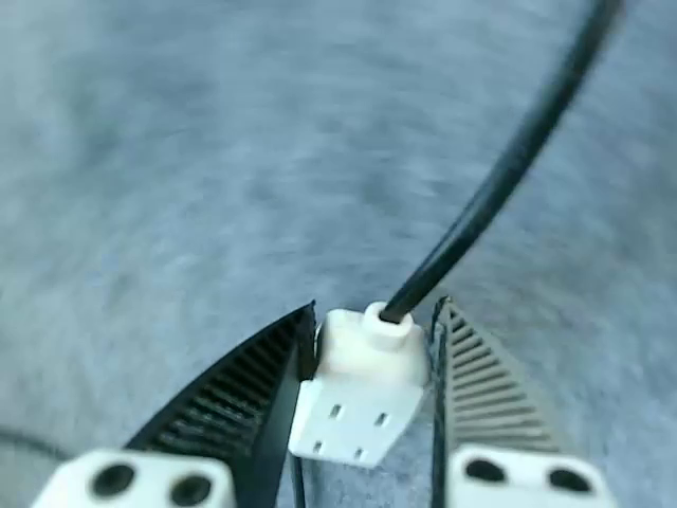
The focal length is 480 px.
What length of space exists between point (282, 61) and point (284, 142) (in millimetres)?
23

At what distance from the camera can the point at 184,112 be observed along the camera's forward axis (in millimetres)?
160

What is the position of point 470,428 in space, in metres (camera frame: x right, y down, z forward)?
(0.023, 0.030, 0.084)

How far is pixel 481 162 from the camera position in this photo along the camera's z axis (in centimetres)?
13.3

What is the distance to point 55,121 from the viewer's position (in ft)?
0.594

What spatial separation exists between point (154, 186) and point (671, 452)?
0.622ft

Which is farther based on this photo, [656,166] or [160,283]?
[160,283]

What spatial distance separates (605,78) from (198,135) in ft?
0.395

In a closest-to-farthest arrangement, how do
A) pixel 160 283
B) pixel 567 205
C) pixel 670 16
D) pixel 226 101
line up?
pixel 670 16
pixel 567 205
pixel 226 101
pixel 160 283

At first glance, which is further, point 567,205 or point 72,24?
point 72,24

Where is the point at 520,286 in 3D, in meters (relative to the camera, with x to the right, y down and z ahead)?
(0.054, 0.009, 0.141)

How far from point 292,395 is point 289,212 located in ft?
0.216

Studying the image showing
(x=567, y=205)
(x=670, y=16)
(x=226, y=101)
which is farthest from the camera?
(x=226, y=101)

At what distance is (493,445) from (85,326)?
0.196m

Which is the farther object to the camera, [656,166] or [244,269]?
[244,269]

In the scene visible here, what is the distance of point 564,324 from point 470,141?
6.0 cm

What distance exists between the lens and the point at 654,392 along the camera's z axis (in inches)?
5.46

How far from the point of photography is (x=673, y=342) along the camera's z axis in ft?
0.435

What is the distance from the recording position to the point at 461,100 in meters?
0.129

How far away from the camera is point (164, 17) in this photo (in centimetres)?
14.9

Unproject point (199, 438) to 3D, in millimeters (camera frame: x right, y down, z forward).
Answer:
(-24, 33, 85)

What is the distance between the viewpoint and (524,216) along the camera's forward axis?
134 mm

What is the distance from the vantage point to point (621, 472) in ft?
0.493
